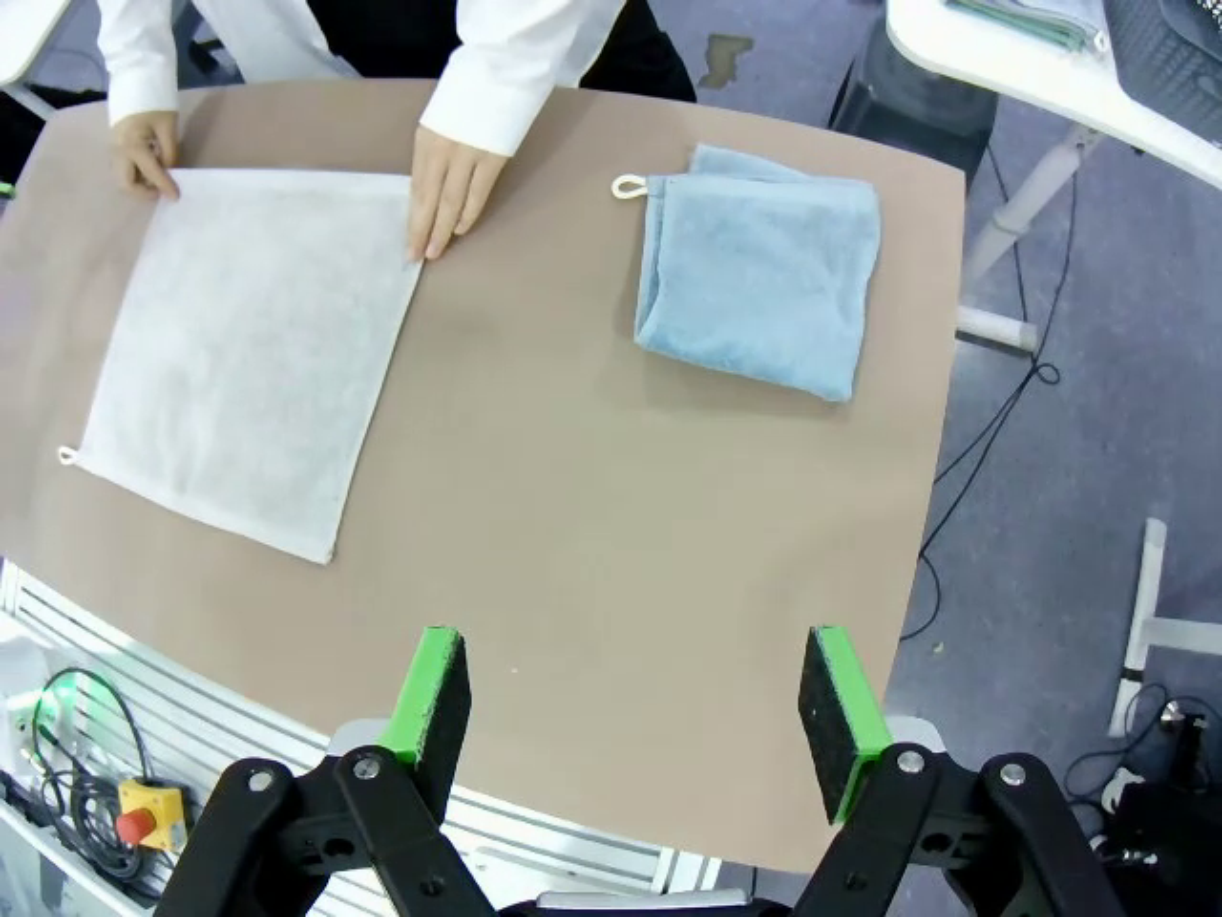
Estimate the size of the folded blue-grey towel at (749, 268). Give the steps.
True size ~ 17.6 cm
Edges: (642, 247), (867, 292)
Apparent size = sqrt((867 - 642)**2 + (292 - 247)**2) = 229 px
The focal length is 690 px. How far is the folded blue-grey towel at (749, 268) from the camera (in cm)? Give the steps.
Depth = focal length * true size / apparent size = 690 * 17.6 / 229 = 53.0 cm
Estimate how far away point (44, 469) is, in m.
0.58
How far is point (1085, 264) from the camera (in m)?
1.35
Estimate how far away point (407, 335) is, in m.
0.55
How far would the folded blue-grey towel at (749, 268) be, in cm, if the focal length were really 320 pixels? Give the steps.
Depth = focal length * true size / apparent size = 320 * 17.6 / 229 = 24.6 cm
